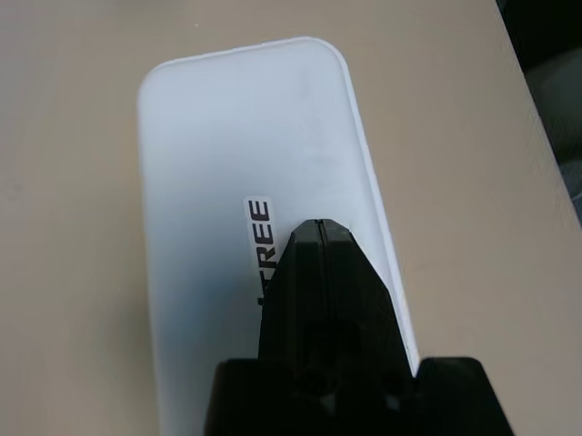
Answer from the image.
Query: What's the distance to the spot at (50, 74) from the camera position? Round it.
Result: 0.14 m
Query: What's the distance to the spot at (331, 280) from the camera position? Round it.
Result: 0.08 m
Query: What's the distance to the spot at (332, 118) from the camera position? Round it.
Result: 0.13 m
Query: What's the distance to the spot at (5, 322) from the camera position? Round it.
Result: 0.12 m
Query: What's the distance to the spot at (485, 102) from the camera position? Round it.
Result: 0.15 m
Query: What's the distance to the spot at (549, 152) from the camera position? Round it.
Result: 0.14 m
